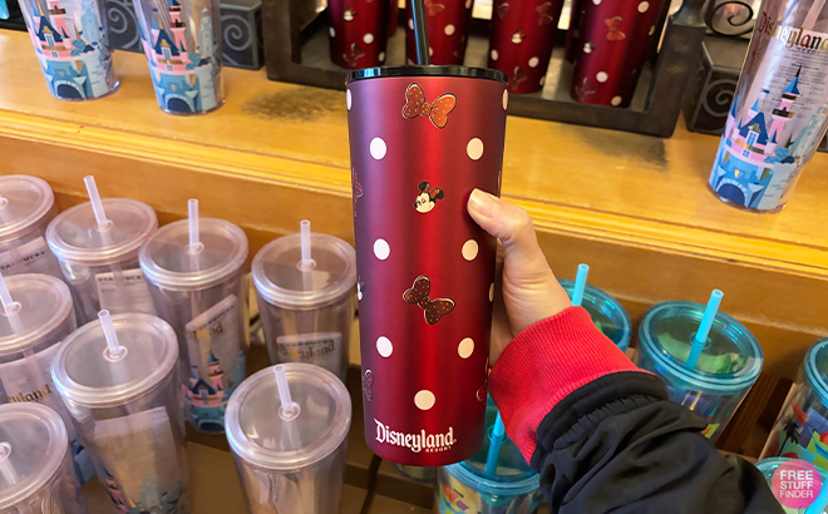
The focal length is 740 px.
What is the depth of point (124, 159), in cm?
69.2
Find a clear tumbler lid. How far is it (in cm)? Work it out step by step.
Location: (295, 433)
Edge pixels: (227, 435), (350, 401)
Apparent span = √((350 − 227)² + (435 − 401)²) = 128 px
Actual span ≈ 9.7 cm
Depth = focal length × actual span ÷ apparent span = 740 × 9.7 ÷ 128 = 56.1 cm
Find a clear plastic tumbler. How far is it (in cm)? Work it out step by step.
Location: (202, 311)
Edge pixels: (185, 221), (217, 431)
Apparent span = √((217 − 185)² + (431 − 221)²) = 212 px
Actual span ≈ 18.7 cm
Depth = focal length × actual span ÷ apparent span = 740 × 18.7 ÷ 212 = 65.3 cm
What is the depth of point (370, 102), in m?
0.42
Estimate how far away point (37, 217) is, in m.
0.69
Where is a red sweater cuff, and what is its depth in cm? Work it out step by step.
Location: (550, 370)
Edge pixels: (502, 416), (595, 326)
Apparent span = √((595 − 502)² + (416 − 326)²) = 129 px
Actual span ≈ 8.9 cm
Depth = focal length × actual span ÷ apparent span = 740 × 8.9 ÷ 129 = 51.1 cm
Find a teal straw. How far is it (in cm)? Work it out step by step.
Location: (704, 329)
Edge pixels: (689, 366), (718, 290)
Apparent span = √((718 − 689)² + (366 − 290)²) = 81 px
Actual span ≈ 6.1 cm
Depth = focal length × actual span ÷ apparent span = 740 × 6.1 ÷ 81 = 55.7 cm
